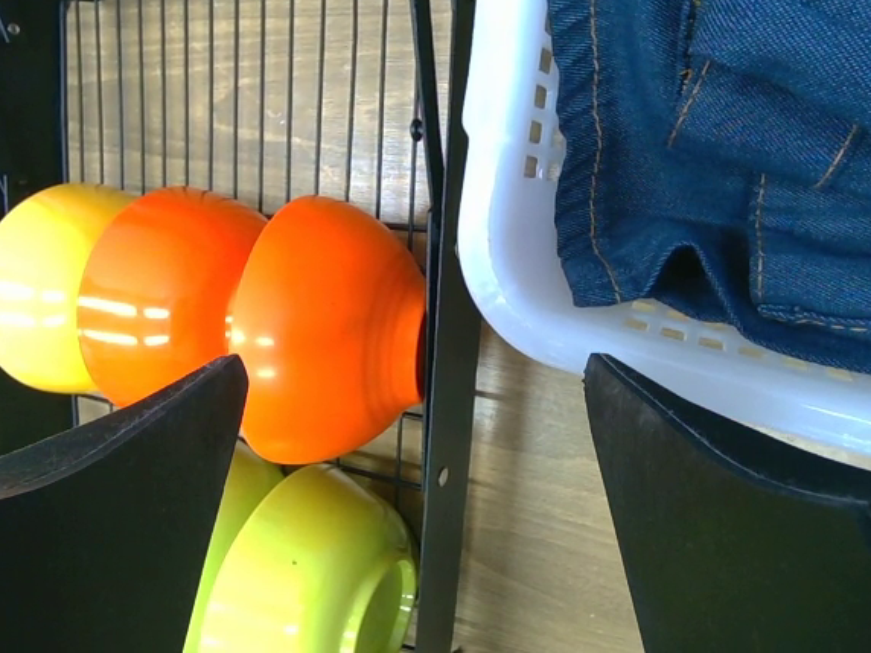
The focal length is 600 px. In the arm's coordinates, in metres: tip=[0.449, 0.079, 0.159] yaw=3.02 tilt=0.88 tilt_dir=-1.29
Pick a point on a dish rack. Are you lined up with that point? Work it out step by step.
Dish rack: pixel (230, 58)
Spot straight below the gripper: (553, 310)
Error right in the image ~ -0.179 m
Error up in the image ~ 0.135 m
Image right, in the arm's axes = (cos(yaw), sin(yaw)) = (cos(3.02), sin(3.02)) = (-0.993, 0.121)
Image up, in the arm's axes = (-sin(yaw), cos(yaw)) = (-0.121, -0.993)
Move = error right * image right + error up * image up = -0.179 * (-0.993, 0.121) + 0.135 * (-0.121, -0.993) = (0.161, -0.156) m
New position = tip + move = (0.449, 0.079) + (0.161, -0.156) = (0.610, -0.077) m
Length of the move = sqrt(0.161**2 + (-0.156)**2) = 0.224 m
Lined up (within 0.02 m)? 0.224 >= 0.02, so no
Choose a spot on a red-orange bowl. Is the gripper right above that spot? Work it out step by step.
Red-orange bowl: pixel (163, 271)
Spot straight below the gripper: (553, 310)
Error right in the image ~ -0.132 m
Error up in the image ~ 0.021 m
Image right, in the arm's axes = (cos(yaw), sin(yaw)) = (cos(3.02), sin(3.02)) = (-0.993, 0.121)
Image up, in the arm's axes = (-sin(yaw), cos(yaw)) = (-0.121, -0.993)
Move = error right * image right + error up * image up = -0.132 * (-0.993, 0.121) + 0.021 * (-0.121, -0.993) = (0.129, -0.037) m
New position = tip + move = (0.449, 0.079) + (0.129, -0.037) = (0.578, 0.042) m
Length of the move = sqrt(0.129**2 + (-0.037)**2) = 0.134 m
Lined up (within 0.02 m)? 0.134 >= 0.02, so no
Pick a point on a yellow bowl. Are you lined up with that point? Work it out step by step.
Yellow bowl: pixel (34, 253)
Spot straight below the gripper: (553, 310)
Error right in the image ~ -0.210 m
Error up in the image ~ 0.029 m
Image right, in the arm's axes = (cos(yaw), sin(yaw)) = (cos(3.02), sin(3.02)) = (-0.993, 0.121)
Image up, in the arm's axes = (-sin(yaw), cos(yaw)) = (-0.121, -0.993)
Move = error right * image right + error up * image up = -0.210 * (-0.993, 0.121) + 0.029 * (-0.121, -0.993) = (0.205, -0.054) m
New position = tip + move = (0.449, 0.079) + (0.205, -0.054) = (0.654, 0.025) m
Length of the move = sqrt(0.205**2 + (-0.054)**2) = 0.212 m
Lined up (within 0.02 m)? 0.212 >= 0.02, so no
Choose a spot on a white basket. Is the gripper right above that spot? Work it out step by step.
White basket: pixel (847, 410)
Spot straight below the gripper: (553, 310)
Error right in the image ~ 0.098 m
Error up in the image ~ -0.010 m
Image right, in the arm's axes = (cos(yaw), sin(yaw)) = (cos(3.02), sin(3.02)) = (-0.993, 0.121)
Image up, in the arm's axes = (-sin(yaw), cos(yaw)) = (-0.121, -0.993)
Move = error right * image right + error up * image up = 0.098 * (-0.993, 0.121) + (-0.010) * (-0.121, -0.993) = (-0.096, 0.022) m
New position = tip + move = (0.449, 0.079) + (-0.096, 0.022) = (0.353, 0.101) m
Length of the move = sqrt((-0.096)**2 + 0.022**2) = 0.098 m
Lined up (within 0.02 m)? 0.098 >= 0.02, so no
